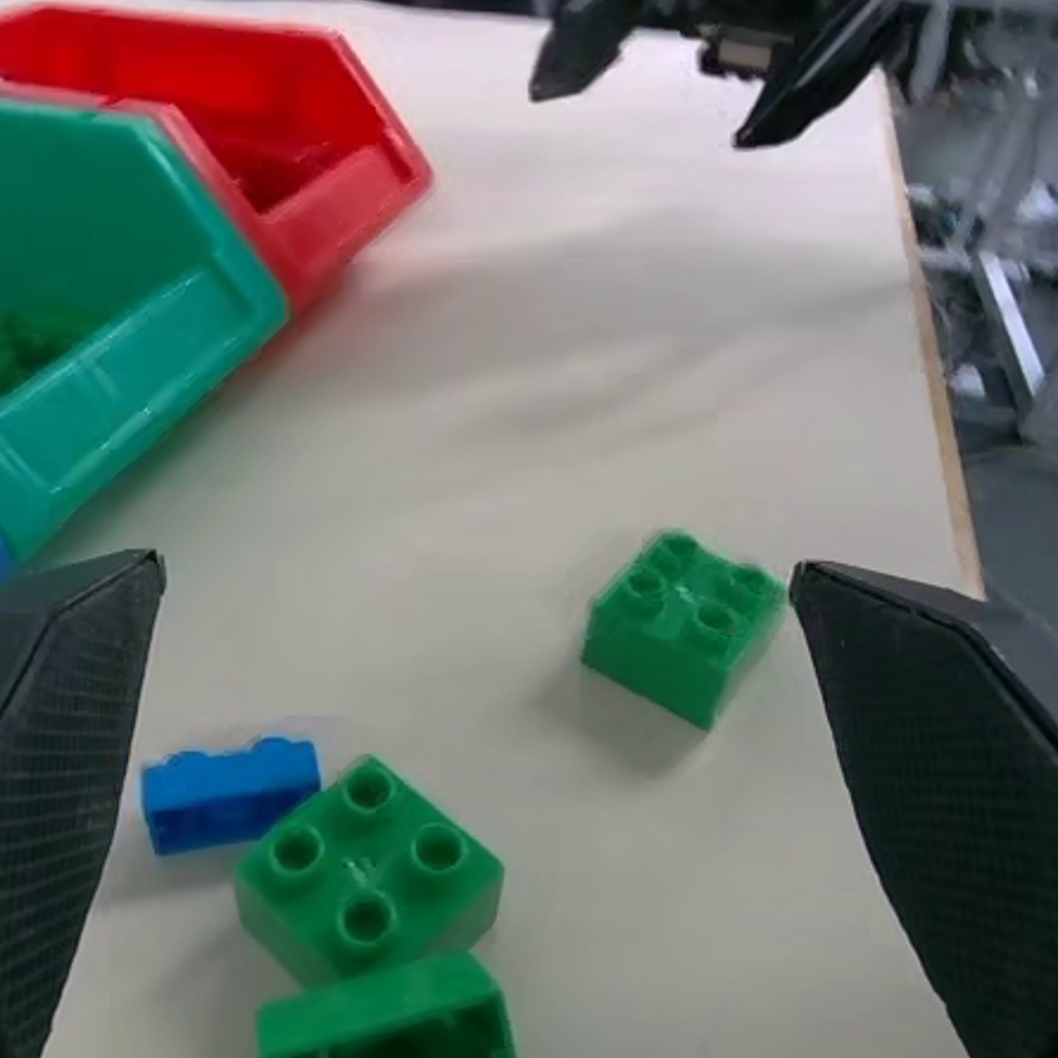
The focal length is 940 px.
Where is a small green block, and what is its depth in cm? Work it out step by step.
Position in the image: (410, 1030)
Opposite edges: (257, 1024), (507, 1024)
Apparent size = 507 - 257 = 250 px
True size: about 3.4 cm
Distance from the camera = focal length * true size / apparent size = 940 * 3.4 / 250 = 12.8 cm
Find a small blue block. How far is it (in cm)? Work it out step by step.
Position in the image: (205, 800)
Opposite edges: (143, 809), (319, 778)
Apparent size = sqrt((319 - 143)^2 + (809 - 778)^2) = 179 px
True size: about 3.1 cm
Distance from the camera = focal length * true size / apparent size = 940 * 3.1 / 179 = 16.3 cm
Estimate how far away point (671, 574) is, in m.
0.210
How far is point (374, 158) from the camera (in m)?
0.345
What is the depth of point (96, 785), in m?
0.081
